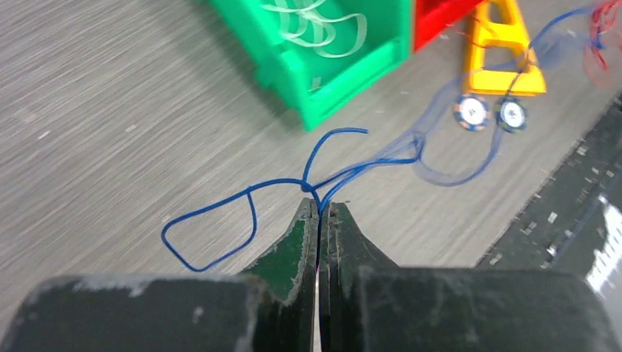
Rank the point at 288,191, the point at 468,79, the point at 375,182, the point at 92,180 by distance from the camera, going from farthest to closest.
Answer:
the point at 468,79 > the point at 375,182 > the point at 288,191 > the point at 92,180

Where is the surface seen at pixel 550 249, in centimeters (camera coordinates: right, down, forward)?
(25.2, 7.8, 40.4)

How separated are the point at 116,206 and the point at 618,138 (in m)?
0.538

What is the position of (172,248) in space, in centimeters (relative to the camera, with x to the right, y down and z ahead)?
(-10.3, 5.4, 30.4)

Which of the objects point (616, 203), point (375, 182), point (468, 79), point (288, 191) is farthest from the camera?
point (616, 203)

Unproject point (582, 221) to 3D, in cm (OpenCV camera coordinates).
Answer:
(29.9, 5.0, 41.9)

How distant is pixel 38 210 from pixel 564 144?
49.8cm

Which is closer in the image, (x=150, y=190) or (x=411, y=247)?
(x=150, y=190)

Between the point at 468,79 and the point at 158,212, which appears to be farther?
the point at 468,79

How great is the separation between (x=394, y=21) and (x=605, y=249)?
0.351 metres

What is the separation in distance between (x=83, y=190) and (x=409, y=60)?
0.299 m

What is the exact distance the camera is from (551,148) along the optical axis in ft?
1.378

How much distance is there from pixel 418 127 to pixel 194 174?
0.682ft

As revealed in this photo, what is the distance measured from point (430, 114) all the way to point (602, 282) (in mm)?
272

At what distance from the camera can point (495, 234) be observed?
387mm

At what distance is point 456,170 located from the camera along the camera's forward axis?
1.253 ft

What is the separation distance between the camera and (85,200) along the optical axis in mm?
291

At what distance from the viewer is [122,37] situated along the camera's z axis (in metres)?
0.308

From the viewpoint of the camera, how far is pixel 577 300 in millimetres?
32

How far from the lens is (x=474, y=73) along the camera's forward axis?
381 mm

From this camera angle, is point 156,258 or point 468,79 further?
point 468,79

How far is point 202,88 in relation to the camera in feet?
1.055

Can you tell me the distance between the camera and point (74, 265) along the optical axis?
0.285 meters
